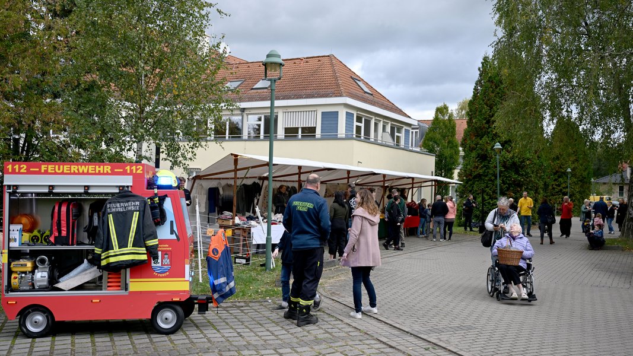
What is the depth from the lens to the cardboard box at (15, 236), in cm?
706.2
